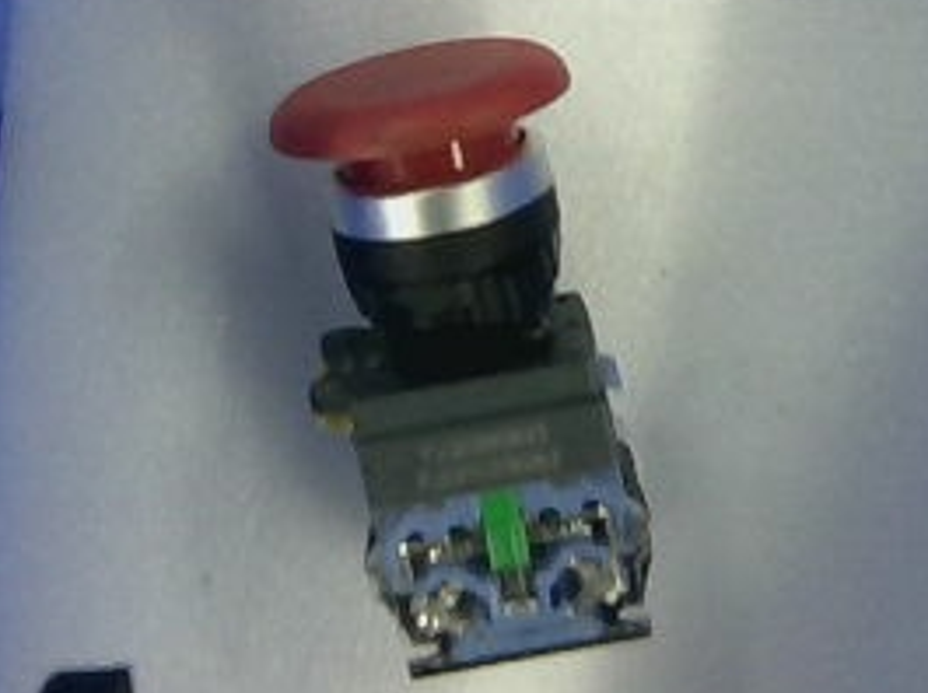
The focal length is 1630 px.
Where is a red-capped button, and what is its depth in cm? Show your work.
Pixel: (414, 117)
Edges: (275, 146), (564, 88)
Size in the image = sqrt((564 - 275)^2 + (146 - 88)^2) = 295 px
Physical size ≈ 3.7 cm
Distance = focal length * physical size / size in the image = 1630 * 3.7 / 295 = 20.4 cm
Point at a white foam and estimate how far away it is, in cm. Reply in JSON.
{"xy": [891, 131], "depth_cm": 23.4}
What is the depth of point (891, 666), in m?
0.246
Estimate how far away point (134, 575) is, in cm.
23.7
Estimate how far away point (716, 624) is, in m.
0.244
